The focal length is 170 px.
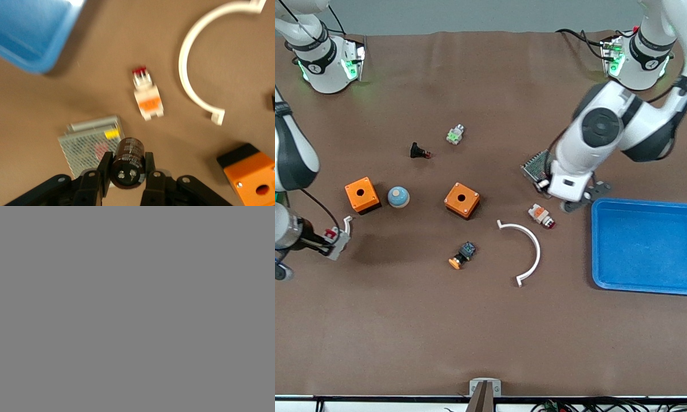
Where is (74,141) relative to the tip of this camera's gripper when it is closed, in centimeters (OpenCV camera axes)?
(-9.2, -0.4, 10.1)

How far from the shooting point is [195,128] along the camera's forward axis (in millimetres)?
302

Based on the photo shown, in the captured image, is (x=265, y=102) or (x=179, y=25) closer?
(x=179, y=25)

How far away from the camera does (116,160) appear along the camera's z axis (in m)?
0.14

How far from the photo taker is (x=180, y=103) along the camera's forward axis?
28.9 centimetres

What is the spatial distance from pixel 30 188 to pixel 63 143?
0.557 feet

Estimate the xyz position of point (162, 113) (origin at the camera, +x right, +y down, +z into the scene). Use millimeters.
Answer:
(38, 15, 271)

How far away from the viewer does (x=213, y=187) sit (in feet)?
1.12

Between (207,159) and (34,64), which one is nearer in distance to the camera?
(34,64)

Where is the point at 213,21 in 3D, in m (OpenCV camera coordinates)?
(0.114, -0.127, 0.250)

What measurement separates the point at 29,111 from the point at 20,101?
0.02m

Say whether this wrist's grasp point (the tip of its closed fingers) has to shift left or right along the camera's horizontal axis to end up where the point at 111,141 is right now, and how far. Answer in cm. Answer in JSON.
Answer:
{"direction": "left", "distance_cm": 3.3}

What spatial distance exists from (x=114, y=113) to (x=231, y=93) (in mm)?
204

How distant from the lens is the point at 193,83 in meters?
0.28

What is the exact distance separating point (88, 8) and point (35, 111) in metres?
0.19

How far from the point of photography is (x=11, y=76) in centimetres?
27.5

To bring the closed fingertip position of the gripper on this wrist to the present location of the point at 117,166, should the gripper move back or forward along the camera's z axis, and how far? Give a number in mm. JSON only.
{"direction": "back", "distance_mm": 28}

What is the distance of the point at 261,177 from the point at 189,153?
113 millimetres

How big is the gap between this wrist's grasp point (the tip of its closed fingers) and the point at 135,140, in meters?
0.03

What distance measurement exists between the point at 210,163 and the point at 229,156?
0.04 m

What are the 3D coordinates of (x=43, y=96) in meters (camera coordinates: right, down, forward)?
(-0.164, -0.014, 0.285)

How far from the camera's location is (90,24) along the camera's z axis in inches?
9.94

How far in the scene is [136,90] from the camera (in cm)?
26.1

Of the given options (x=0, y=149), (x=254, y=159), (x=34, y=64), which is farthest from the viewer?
(x=0, y=149)

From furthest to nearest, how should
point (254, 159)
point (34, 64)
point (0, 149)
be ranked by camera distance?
1. point (0, 149)
2. point (254, 159)
3. point (34, 64)

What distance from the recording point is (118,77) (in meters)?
0.28

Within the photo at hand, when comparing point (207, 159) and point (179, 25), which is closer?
point (179, 25)
